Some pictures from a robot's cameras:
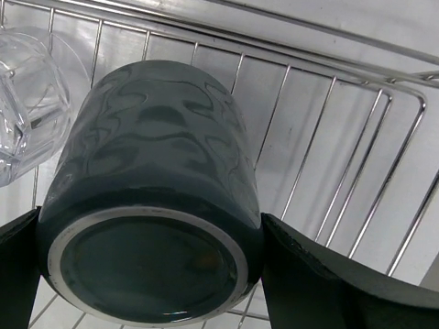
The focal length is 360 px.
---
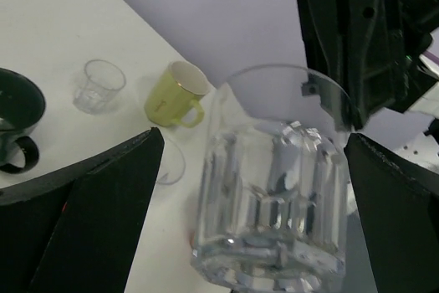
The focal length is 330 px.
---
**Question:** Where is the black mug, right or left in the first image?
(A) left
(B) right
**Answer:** A

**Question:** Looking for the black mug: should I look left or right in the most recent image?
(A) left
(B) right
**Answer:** A

